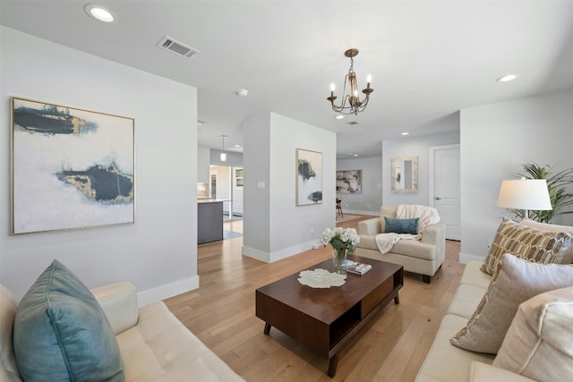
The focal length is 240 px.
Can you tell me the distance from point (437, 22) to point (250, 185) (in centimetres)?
318

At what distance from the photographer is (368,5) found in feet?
5.15

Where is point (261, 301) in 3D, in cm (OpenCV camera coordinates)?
(-19, 86, 182)

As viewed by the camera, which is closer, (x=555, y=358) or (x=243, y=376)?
(x=555, y=358)

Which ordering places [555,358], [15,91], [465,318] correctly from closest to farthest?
[555,358]
[465,318]
[15,91]

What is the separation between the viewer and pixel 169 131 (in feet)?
8.59

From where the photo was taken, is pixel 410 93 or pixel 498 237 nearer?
pixel 498 237

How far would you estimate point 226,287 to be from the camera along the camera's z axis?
286 centimetres

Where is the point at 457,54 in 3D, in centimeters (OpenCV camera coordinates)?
(156, -124, 214)

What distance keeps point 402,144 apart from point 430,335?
5016mm

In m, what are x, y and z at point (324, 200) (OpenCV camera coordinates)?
(0.80, 0.21, 4.93)

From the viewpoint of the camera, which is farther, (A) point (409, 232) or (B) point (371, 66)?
(A) point (409, 232)

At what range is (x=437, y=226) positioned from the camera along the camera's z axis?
3.17 metres

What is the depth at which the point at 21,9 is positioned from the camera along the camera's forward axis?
1590mm

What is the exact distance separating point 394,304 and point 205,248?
3.52 meters

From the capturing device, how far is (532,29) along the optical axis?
1814mm

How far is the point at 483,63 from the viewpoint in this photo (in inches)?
91.1

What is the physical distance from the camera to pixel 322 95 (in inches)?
121

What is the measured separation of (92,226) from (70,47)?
5.11 feet

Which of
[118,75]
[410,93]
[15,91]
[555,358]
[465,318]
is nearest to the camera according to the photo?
[555,358]

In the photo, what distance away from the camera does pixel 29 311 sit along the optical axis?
2.38ft

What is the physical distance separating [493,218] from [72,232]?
5.11m

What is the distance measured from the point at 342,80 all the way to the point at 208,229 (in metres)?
4.00
